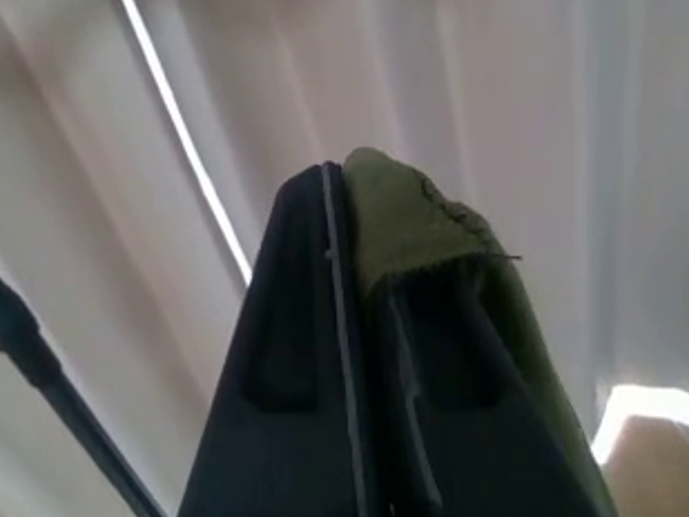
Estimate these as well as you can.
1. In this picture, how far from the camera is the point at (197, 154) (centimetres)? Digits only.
75.3
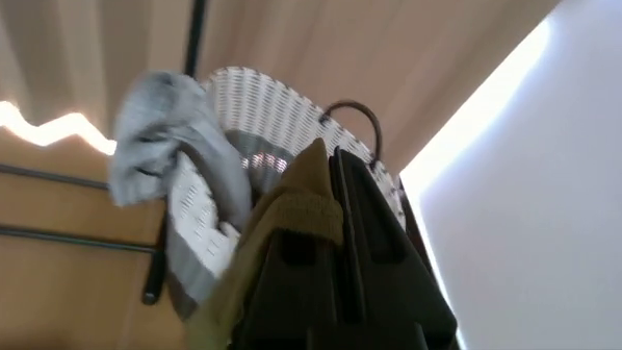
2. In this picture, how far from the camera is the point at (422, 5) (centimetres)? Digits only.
79.4
